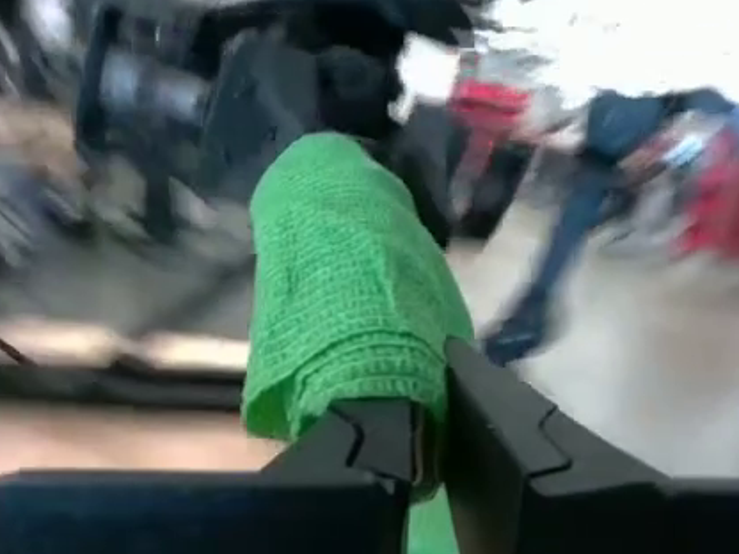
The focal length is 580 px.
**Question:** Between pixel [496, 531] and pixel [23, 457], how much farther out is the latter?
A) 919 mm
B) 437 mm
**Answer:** B

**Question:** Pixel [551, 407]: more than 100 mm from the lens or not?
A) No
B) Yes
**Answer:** A

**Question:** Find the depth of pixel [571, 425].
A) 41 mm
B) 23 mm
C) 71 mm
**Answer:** C

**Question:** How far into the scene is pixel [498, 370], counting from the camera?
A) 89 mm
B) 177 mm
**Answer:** A

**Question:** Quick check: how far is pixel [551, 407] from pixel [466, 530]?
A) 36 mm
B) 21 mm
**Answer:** B

